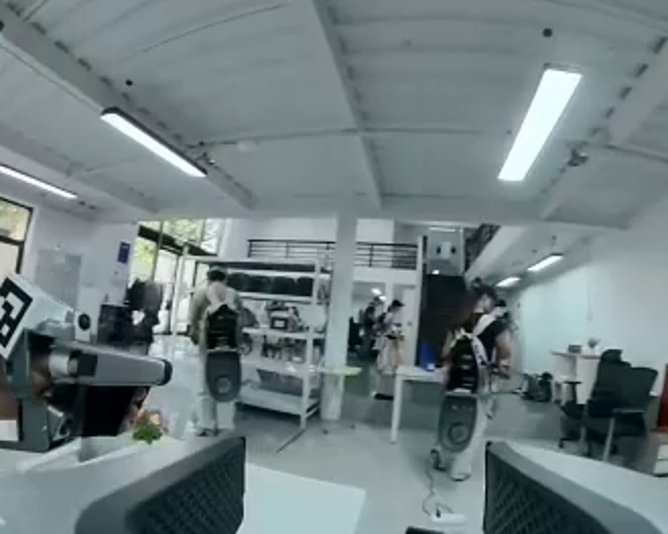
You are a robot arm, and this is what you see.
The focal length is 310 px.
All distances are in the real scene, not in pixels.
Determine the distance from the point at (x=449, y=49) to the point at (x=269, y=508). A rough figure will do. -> Roughly 236 cm
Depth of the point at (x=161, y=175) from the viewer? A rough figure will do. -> Roughly 393 cm
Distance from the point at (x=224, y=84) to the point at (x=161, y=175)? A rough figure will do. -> Roughly 228 cm
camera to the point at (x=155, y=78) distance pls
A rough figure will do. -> Roughly 212 cm
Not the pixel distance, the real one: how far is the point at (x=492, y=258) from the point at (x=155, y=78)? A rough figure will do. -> Roughly 491 cm
